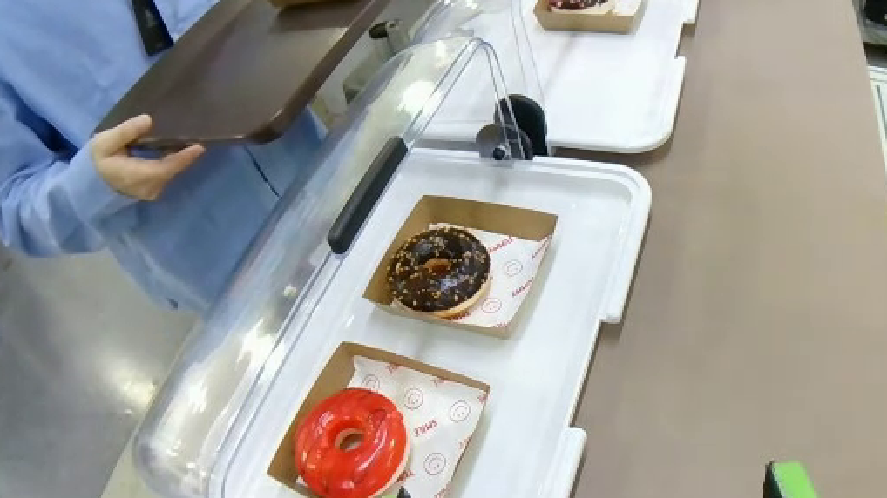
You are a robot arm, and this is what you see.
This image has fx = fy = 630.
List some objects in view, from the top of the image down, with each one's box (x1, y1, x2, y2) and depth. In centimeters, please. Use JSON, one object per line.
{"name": "cardboard food tray", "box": [362, 195, 558, 338], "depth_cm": 58.5}
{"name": "chocolate donut", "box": [387, 226, 490, 317], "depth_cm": 55.1}

